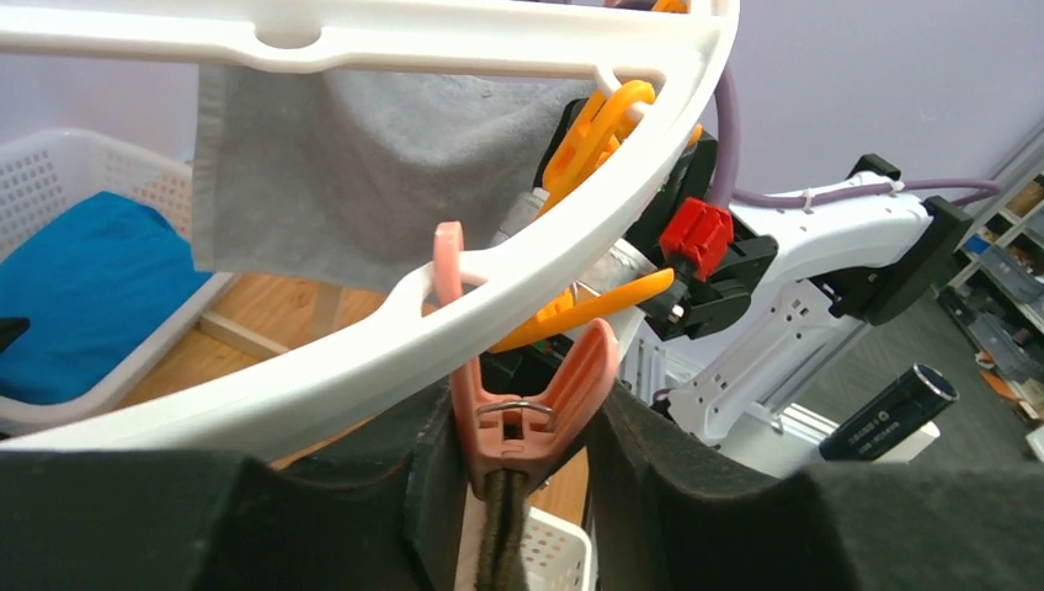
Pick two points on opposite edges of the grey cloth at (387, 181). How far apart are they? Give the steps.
Physical span ≈ 24.5 cm
Endpoints: (193, 172), (529, 188)
Span in the image = √((529 - 193)² + (188 - 172)²) = 336 px
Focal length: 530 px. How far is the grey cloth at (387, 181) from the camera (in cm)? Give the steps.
Distance from the camera = focal length · physical span / span in the image = 530 · 24.5 / 336 = 38.6 cm
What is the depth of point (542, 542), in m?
0.51
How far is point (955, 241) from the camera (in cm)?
39.8
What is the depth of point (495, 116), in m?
0.37
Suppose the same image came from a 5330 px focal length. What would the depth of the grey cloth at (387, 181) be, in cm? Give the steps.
Distance from the camera = focal length · physical span / span in the image = 5330 · 24.5 / 336 = 388.6 cm
